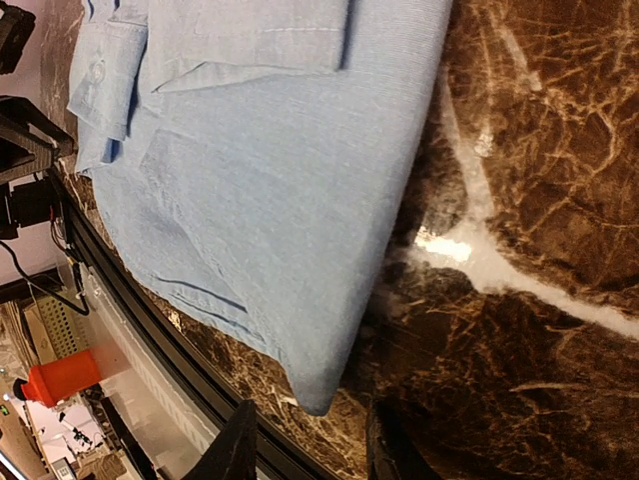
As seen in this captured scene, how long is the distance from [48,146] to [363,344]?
25.7 cm

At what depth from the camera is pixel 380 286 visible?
3.34 inches

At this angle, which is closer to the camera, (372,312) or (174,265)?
(372,312)

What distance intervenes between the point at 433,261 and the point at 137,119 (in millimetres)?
142

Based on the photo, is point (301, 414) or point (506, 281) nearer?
point (506, 281)

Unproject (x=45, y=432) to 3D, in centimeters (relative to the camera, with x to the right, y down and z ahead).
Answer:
(-237.0, 171.1, 207.8)

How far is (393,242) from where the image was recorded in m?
0.08

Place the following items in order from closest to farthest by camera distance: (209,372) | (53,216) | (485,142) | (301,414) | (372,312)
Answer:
(485,142)
(372,312)
(301,414)
(209,372)
(53,216)

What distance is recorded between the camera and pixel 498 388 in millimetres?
68

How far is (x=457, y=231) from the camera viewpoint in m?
0.07

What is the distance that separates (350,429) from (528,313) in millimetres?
76

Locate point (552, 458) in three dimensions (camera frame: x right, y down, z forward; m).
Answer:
(0.062, 0.056, 0.060)

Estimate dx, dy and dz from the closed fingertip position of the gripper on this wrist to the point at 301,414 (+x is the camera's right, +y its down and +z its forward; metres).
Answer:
(-0.004, 0.017, 0.031)

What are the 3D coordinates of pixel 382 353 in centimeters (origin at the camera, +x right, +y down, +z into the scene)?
(2.0, 3.1, 8.9)

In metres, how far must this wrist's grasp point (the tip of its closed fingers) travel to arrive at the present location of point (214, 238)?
0.06

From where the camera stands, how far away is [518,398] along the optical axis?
0.07 meters

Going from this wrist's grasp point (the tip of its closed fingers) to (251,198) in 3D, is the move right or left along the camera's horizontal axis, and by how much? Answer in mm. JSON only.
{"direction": "left", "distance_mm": 18}

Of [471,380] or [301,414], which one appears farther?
[301,414]

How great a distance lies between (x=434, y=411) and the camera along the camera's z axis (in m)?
0.08

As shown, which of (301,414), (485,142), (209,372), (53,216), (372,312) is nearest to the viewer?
(485,142)

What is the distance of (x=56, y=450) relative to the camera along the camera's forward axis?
203.6cm

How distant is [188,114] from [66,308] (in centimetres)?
79.5

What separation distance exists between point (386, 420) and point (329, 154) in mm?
67

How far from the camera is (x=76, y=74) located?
0.560ft

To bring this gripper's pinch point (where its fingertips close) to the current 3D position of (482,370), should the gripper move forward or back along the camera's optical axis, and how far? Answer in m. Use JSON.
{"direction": "back", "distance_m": 0.023}

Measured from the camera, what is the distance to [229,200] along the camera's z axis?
4.09 inches
